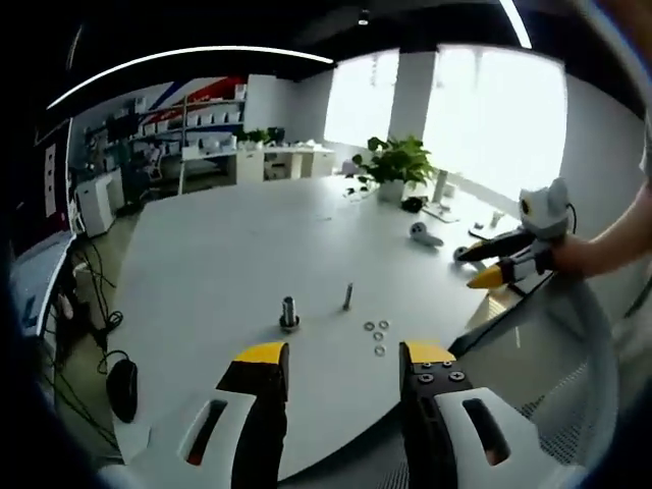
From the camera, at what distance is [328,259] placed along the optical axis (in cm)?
54.2

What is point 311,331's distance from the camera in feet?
1.129

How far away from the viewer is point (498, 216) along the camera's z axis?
1082 millimetres

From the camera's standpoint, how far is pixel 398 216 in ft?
2.963

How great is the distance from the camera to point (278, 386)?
0.068 meters

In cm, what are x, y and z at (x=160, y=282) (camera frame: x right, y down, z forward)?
(-41.2, 7.7, 35.7)

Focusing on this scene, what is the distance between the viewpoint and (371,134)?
3.267 metres

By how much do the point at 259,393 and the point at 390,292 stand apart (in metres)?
0.425

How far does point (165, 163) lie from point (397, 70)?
4.962 m

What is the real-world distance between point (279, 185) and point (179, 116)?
15.757 feet

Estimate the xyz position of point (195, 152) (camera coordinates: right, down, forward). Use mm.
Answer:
(-1869, -1228, 2078)

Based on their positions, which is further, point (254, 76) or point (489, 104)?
point (254, 76)

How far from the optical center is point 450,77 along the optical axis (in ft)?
6.048

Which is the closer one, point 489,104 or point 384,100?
point 489,104

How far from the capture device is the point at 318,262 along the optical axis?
526 millimetres

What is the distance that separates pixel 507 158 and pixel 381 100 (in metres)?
2.181

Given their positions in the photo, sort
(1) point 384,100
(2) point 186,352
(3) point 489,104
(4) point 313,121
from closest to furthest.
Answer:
(2) point 186,352, (3) point 489,104, (1) point 384,100, (4) point 313,121
